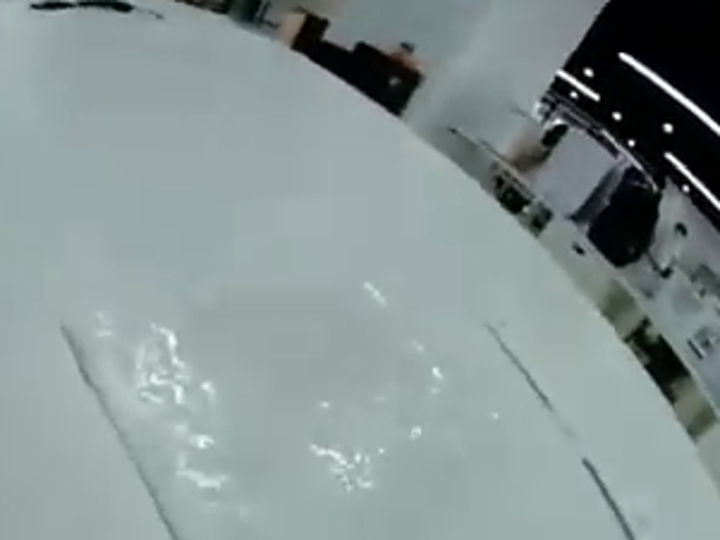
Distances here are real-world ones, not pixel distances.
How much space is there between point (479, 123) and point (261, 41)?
163.4 cm

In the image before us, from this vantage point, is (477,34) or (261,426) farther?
(477,34)

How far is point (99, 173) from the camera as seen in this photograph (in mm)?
307

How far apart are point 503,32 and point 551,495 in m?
2.975

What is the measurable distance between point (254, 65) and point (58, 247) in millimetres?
853

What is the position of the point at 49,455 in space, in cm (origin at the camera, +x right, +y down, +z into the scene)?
(-10.4, 6.0, 13.8)

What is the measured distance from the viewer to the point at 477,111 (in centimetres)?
289.6

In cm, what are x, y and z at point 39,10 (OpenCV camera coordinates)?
(-50.1, -50.1, 67.7)

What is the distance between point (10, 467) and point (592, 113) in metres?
6.577

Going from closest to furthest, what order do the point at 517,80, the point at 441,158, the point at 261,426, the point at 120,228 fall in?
the point at 261,426, the point at 120,228, the point at 441,158, the point at 517,80

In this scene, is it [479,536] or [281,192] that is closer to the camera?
[479,536]

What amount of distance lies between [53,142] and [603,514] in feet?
1.668

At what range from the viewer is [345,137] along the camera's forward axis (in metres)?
0.778

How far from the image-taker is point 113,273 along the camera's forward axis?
23.3 cm

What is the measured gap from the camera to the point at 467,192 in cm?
101.3

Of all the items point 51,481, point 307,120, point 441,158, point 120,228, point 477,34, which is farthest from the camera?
point 477,34

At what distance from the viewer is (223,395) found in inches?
8.26

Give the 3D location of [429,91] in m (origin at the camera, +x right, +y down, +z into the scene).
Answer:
(0.425, -1.008, 2.715)

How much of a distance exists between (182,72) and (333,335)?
1.717 ft

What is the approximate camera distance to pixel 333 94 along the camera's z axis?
111.2 centimetres

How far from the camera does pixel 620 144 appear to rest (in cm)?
532.2

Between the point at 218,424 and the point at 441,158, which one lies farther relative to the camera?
the point at 441,158

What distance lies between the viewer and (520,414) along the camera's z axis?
0.373 m
